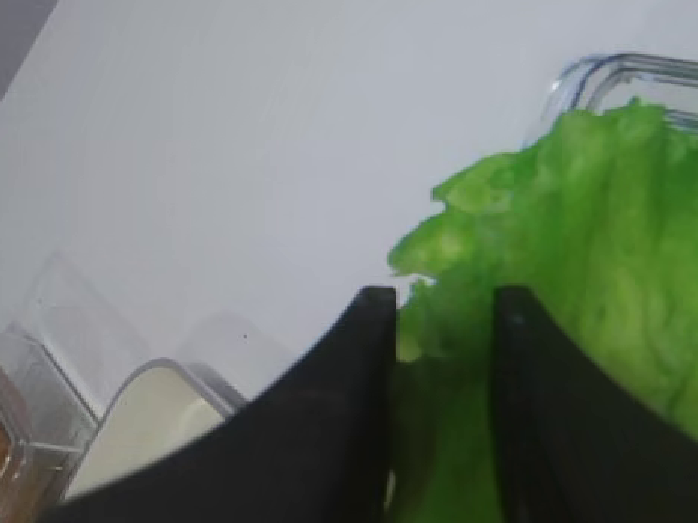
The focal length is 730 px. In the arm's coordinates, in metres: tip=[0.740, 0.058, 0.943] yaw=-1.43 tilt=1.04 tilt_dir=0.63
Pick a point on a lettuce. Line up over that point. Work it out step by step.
Lettuce: at (683, 305)
Spot straight below the gripper: (443, 340)
Gap right in the picture ~ 0.024 m
Gap up in the picture ~ 0.015 m
Picture right, in the arm's axes = (cos(yaw), sin(yaw)) = (cos(-1.43), sin(-1.43)) = (0.140, -0.990)
Picture up, in the arm's axes = (-sin(yaw), cos(yaw)) = (0.990, 0.140)
Move = gap right * picture right + gap up * picture up = 0.024 * (0.140, -0.990) + 0.015 * (0.990, 0.140) = (0.018, -0.022) m
New position = tip + move = (0.740, 0.058) + (0.018, -0.022) = (0.758, 0.036) m
Length of the move = sqrt(0.018**2 + (-0.022)**2) = 0.028 m
Lined up already (within 0.02 m)? 0.028 >= 0.02, so no
